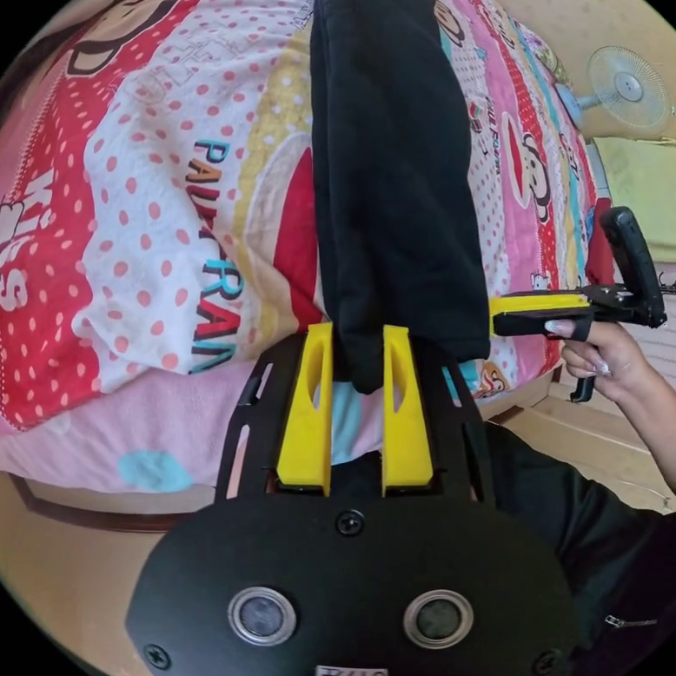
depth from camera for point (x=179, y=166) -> 12.8 centimetres or so.
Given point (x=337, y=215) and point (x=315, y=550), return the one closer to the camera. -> The nearer one is point (x=315, y=550).
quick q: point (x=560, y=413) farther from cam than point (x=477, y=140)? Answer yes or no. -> Yes
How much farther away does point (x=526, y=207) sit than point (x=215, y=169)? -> Roughly 19.7 centimetres.
